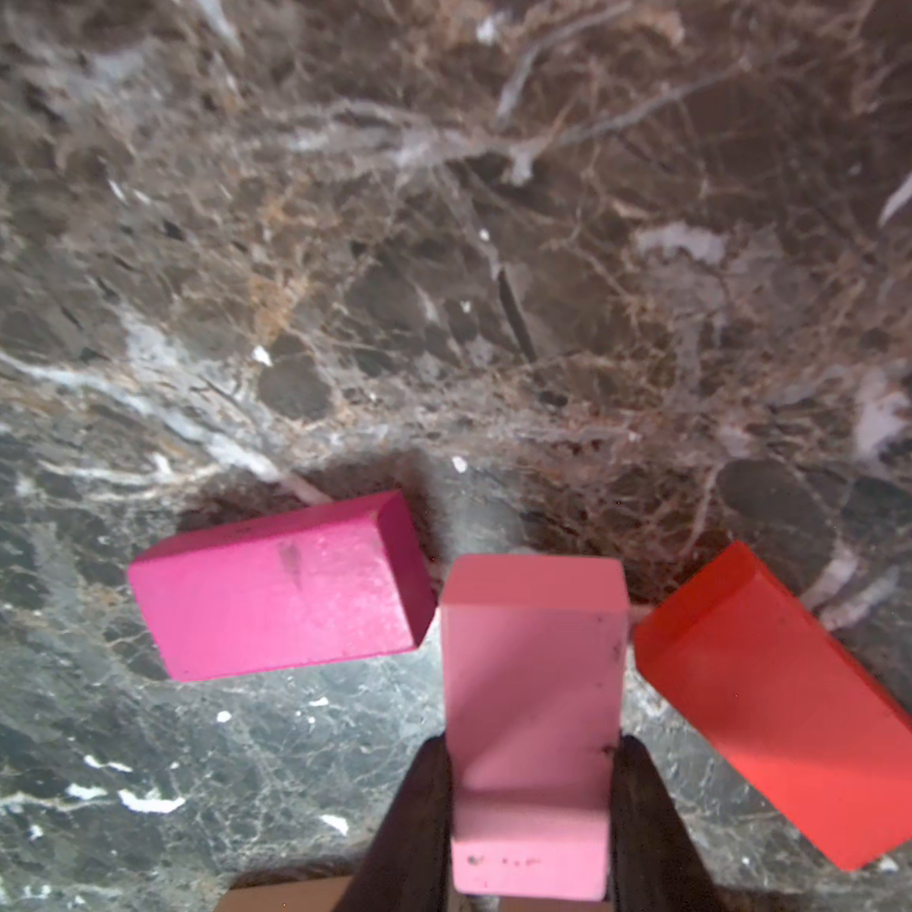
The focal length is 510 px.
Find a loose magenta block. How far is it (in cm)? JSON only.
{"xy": [284, 587], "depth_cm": 10.4}
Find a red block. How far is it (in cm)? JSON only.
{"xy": [796, 704], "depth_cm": 9.6}
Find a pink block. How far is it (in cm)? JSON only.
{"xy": [532, 671], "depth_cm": 8.0}
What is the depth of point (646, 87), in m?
0.085
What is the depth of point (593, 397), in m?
0.100
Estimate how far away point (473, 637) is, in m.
0.078
